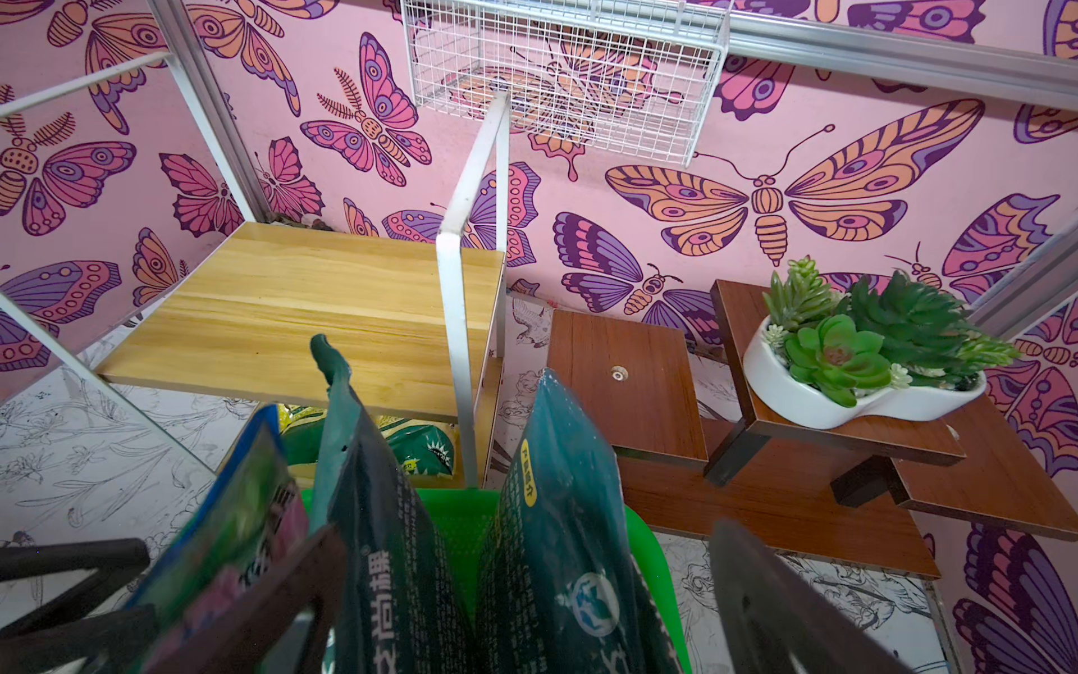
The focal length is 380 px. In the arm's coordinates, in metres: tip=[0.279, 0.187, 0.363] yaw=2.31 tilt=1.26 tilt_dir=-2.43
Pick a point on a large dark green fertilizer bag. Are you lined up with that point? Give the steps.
Large dark green fertilizer bag: at (566, 614)
Where the gripper would land if lowered vertically: (514, 631)
Gap right in the image ≈ 0.018 m
Gap up in the image ≈ -0.001 m
Image right, in the arm's axes = (cos(yaw), sin(yaw)) = (cos(2.31), sin(2.31)) = (-0.674, 0.739)
Image up, in the arm's axes = (-sin(yaw), cos(yaw)) = (-0.739, -0.674)
Move = gap right × image right + gap up × image up = 0.018 × (-0.674, 0.739) + (-0.001) × (-0.739, -0.674) = (-0.011, 0.014) m
Target = tip + move = (0.279, 0.187) + (-0.011, 0.014) = (0.268, 0.201) m
Distance to move = √((-0.011)² + 0.014²) = 0.018 m
Lined up (within 0.02 m)? 0.018 < 0.02, so yes
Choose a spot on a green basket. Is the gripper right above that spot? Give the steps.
Green basket: at (462, 511)
Where the gripper would land if lowered vertically: (514, 631)
Gap right in the image ≈ -0.047 m
Gap up in the image ≈ 0.112 m
Image right, in the arm's axes = (cos(yaw), sin(yaw)) = (cos(2.31), sin(2.31)) = (-0.674, 0.739)
Image up, in the arm's axes = (-sin(yaw), cos(yaw)) = (-0.739, -0.674)
Move = gap right × image right + gap up × image up = -0.047 × (-0.674, 0.739) + 0.112 × (-0.739, -0.674) = (-0.051, -0.110) m
Target = tip + move = (0.279, 0.187) + (-0.051, -0.110) = (0.228, 0.077) m
Distance to move = √((-0.051)² + (-0.110)²) = 0.121 m
Lined up (within 0.02 m)? 0.121 ≥ 0.02, so no
